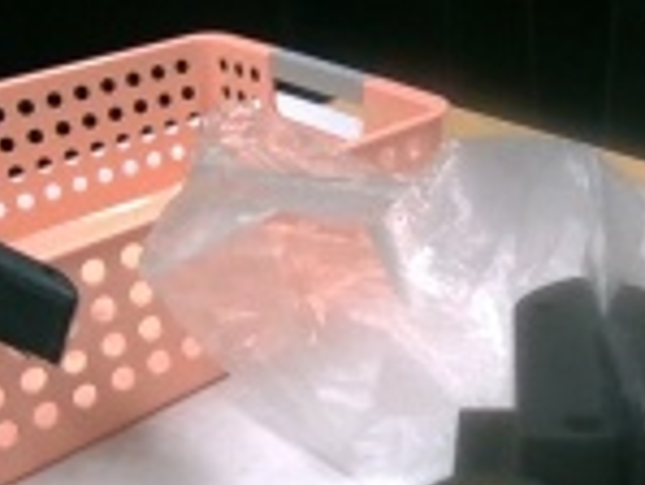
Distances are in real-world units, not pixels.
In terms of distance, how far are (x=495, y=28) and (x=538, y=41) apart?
0.074 m

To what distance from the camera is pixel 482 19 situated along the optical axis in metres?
1.550

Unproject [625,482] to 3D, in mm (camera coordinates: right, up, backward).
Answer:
(26, -21, -78)

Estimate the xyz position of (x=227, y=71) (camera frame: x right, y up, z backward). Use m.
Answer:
(-0.051, 0.098, -0.581)

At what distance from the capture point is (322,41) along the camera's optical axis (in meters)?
1.649

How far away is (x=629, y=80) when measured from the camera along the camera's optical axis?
1.523 meters

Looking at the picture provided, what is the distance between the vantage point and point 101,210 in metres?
0.568

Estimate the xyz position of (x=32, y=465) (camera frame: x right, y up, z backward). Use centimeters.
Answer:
(-10.2, -8.1, -36.1)

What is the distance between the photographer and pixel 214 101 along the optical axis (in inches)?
23.31

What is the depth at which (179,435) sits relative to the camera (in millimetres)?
372

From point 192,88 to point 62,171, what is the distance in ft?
0.294

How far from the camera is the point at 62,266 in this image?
0.342m

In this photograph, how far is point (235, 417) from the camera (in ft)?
1.240

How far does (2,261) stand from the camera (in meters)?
0.260
